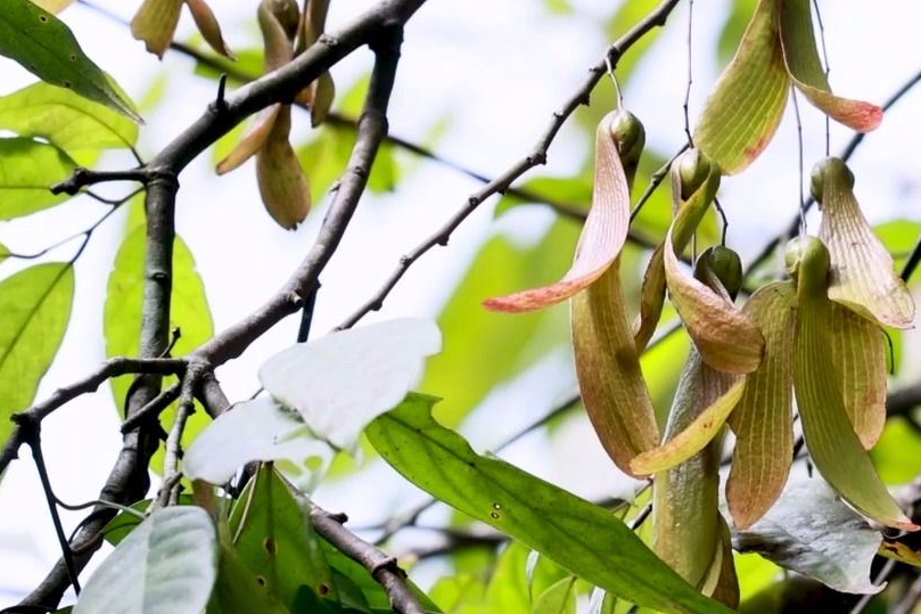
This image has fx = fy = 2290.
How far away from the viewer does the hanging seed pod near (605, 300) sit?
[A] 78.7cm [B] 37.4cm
[B]
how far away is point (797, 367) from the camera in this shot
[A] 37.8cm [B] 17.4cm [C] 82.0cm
[A]
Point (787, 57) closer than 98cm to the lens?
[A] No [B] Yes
[B]
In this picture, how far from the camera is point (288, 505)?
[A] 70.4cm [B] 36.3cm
[B]
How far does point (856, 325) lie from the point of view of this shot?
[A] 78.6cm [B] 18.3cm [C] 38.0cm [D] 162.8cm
[C]
